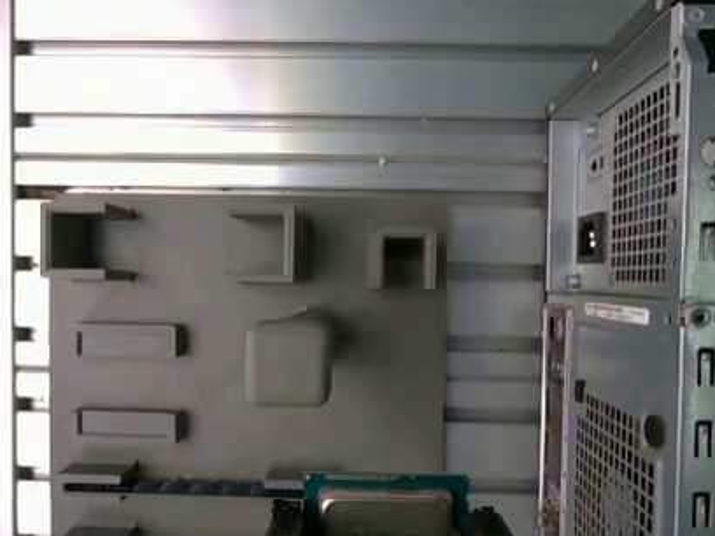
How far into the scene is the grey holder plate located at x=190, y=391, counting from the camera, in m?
The grey holder plate located at x=190, y=391 sits about 0.377 metres away.
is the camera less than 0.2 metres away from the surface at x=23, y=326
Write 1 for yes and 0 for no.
0
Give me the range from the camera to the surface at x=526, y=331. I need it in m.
0.379 metres.
